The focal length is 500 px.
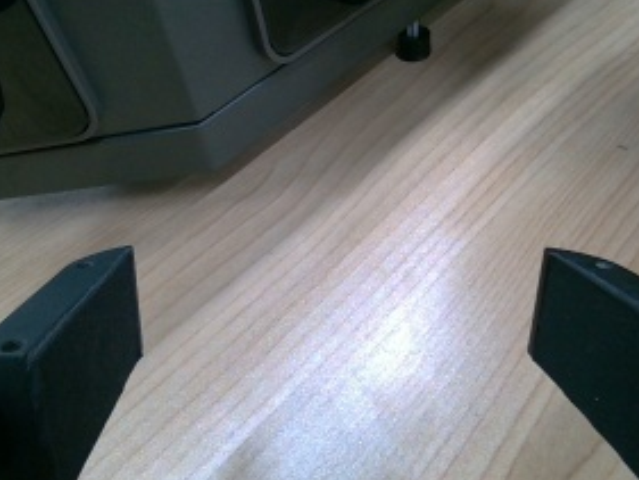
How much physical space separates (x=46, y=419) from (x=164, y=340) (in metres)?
0.09

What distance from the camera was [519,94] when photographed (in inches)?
8.77

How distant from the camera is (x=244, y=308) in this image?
0.531ft

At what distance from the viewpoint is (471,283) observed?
160mm

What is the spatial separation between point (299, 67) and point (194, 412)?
0.14 metres

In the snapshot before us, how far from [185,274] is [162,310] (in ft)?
0.05

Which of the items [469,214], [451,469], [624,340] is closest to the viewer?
[624,340]

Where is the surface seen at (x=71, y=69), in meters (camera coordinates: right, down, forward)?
(-0.078, -0.054, 0.151)

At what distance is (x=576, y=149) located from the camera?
196 mm

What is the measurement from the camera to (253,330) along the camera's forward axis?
0.511 feet

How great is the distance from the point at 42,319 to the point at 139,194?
14.6cm

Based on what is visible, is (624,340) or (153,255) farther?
(153,255)

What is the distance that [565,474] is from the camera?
122 mm

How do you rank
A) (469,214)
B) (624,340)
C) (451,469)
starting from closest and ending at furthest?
(624,340)
(451,469)
(469,214)

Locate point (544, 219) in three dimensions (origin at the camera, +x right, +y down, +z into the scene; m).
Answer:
(0.077, -0.007, 0.175)

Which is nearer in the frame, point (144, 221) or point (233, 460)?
point (233, 460)

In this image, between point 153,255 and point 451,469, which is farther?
point 153,255

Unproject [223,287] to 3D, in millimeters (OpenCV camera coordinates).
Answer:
(-33, 16, 168)

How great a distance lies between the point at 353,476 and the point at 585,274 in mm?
77

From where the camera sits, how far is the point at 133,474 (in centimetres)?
12.9

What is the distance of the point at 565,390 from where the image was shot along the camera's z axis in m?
0.09

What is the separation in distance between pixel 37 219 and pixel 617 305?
209 mm

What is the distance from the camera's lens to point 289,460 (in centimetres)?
12.9
